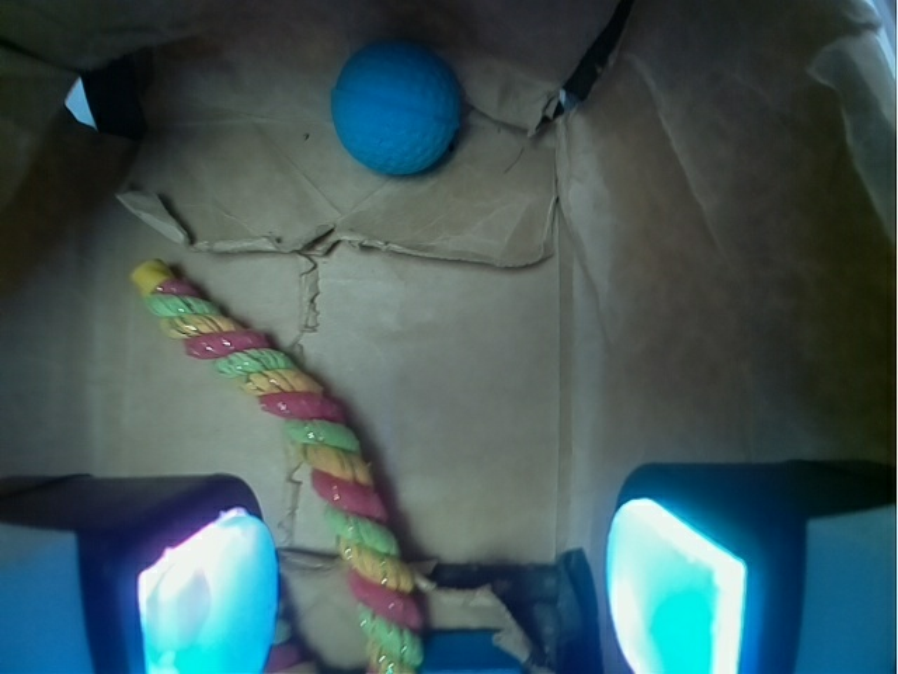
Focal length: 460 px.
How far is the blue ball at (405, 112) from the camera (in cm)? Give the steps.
Real size: about 4.0 cm
Edge pixels: (338, 78), (455, 137)
Size in pixels = sqrt((455 - 338)^2 + (137 - 78)^2) = 131 px
Depth = focal length * real size / size in pixels = 460 * 4.0 / 131 = 14.0 cm
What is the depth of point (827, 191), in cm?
7.1
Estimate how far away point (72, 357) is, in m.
0.155
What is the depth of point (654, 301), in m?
0.135
